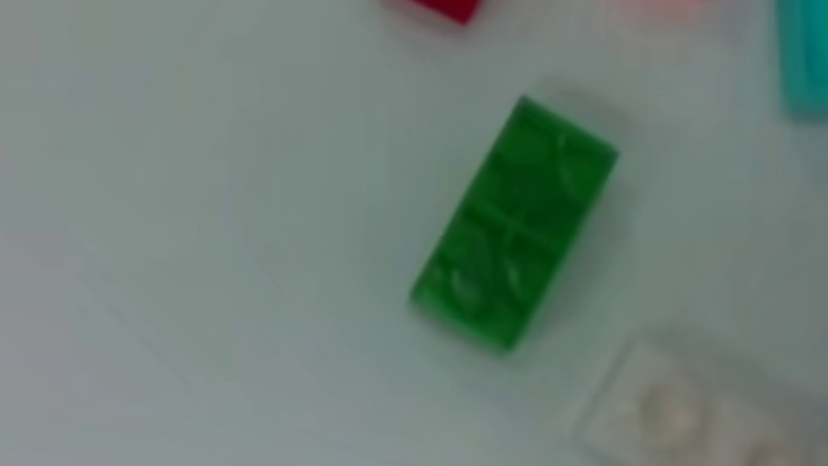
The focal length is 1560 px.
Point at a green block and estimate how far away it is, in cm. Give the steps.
Position in the image: (516, 226)
Edges: (459, 327), (571, 126)
Apparent size = sqrt((571 - 459)^2 + (327 - 126)^2) = 230 px
True size: about 3.2 cm
Distance from the camera = focal length * true size / apparent size = 1560 * 3.2 / 230 = 21.7 cm
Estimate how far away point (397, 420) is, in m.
0.22
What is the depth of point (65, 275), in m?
0.22
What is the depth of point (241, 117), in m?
0.22
